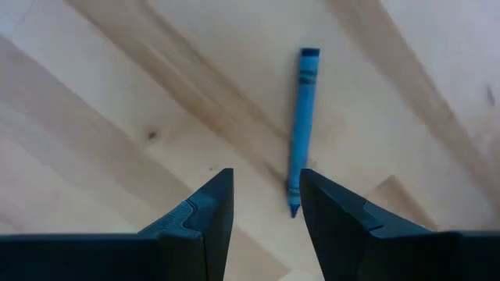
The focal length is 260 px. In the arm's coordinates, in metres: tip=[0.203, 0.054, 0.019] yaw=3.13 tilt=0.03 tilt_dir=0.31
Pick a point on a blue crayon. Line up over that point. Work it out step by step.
Blue crayon: at (301, 126)
Where the gripper would land: (272, 154)
Offset right in the picture ≈ 0.014 m
Offset up in the picture ≈ 0.015 m
Picture right, in the arm's axes = (cos(yaw), sin(yaw)) = (cos(3.13), sin(3.13)) = (-1.000, 0.012)
Picture up, in the arm's axes = (-sin(yaw), cos(yaw)) = (-0.012, -1.000)
Move = offset right * picture right + offset up * picture up = 0.014 * (-1.000, 0.012) + 0.015 * (-0.012, -1.000) = (-0.014, -0.015) m
Goal = tip + move = (0.203, 0.054) + (-0.014, -0.015) = (0.189, 0.039) m
Distance to move = sqrt((-0.014)^2 + (-0.015)^2) = 0.021 m
Lined up before the move (within 0.02 m)? 0.021 >= 0.02, so no
